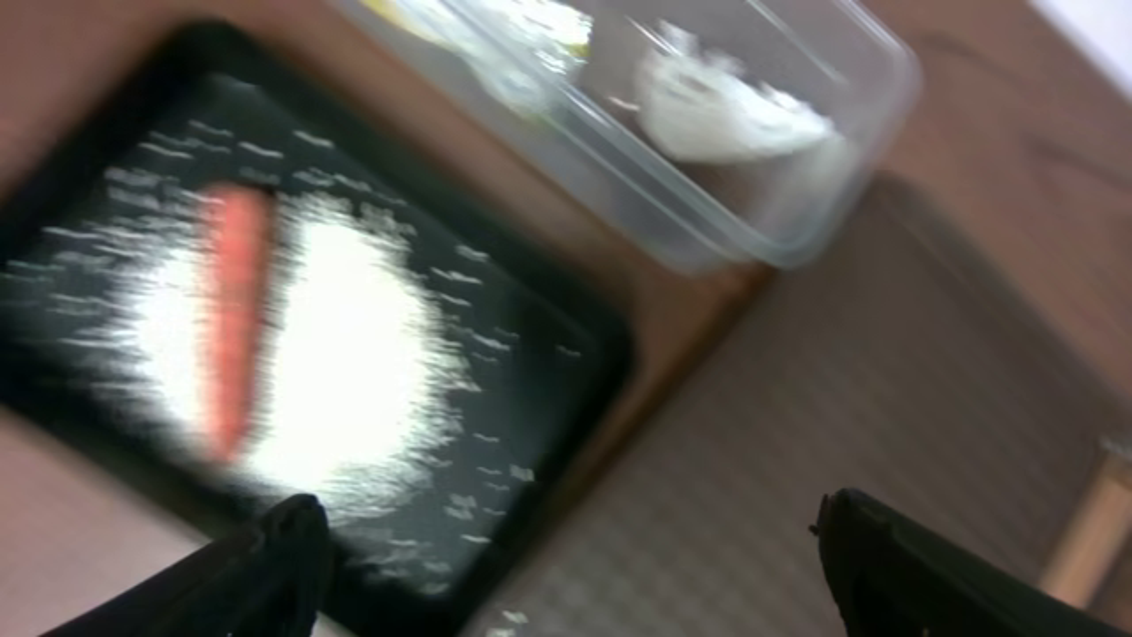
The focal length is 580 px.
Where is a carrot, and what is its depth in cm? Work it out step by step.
Location: (237, 204)
Opposite edges: (236, 452), (239, 186)
Size in pixels = sqrt((239 - 236)**2 + (452 - 186)**2) = 266 px
True size ~ 12.3 cm
Distance = focal length * true size / size in pixels = 580 * 12.3 / 266 = 26.8 cm
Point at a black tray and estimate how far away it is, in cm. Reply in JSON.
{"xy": [209, 94], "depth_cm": 29.0}
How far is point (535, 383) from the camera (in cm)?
30.8
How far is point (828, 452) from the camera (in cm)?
34.0
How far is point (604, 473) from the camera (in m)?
0.311
